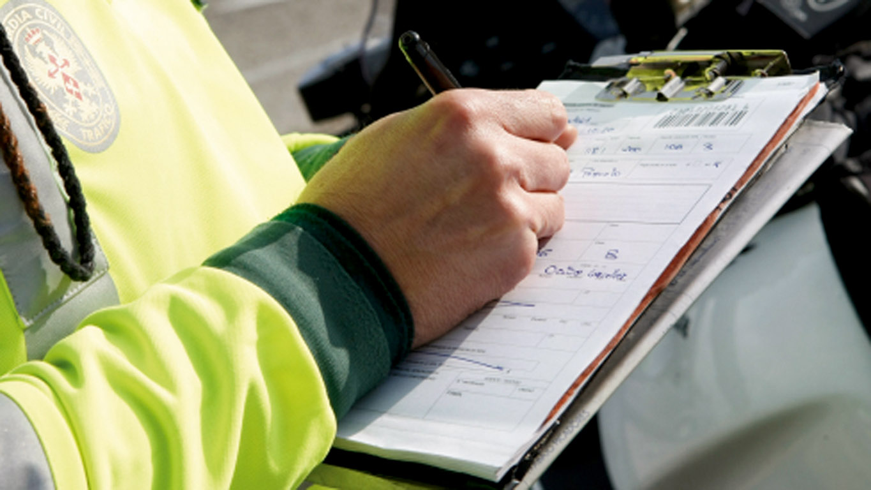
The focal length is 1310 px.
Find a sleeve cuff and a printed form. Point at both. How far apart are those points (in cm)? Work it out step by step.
Sleeve cuff: at (328, 296), depth ≈ 55.3 cm
Printed form: at (572, 276), depth ≈ 59.8 cm
Difference in the image plane ≈ 10.8 cm
Depth difference = 59.8 − 55.3 = 4.5 cm
Total distance = √(difference in the image plane² + depth difference²) = √(10.8² + 4.5²) = 11.7 cm
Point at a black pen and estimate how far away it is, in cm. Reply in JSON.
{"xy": [426, 64], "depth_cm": 65.9}
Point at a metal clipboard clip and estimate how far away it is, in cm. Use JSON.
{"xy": [679, 74], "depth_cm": 73.1}
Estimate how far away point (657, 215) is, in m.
0.612
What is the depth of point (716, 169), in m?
0.623
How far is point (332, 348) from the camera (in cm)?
54.4
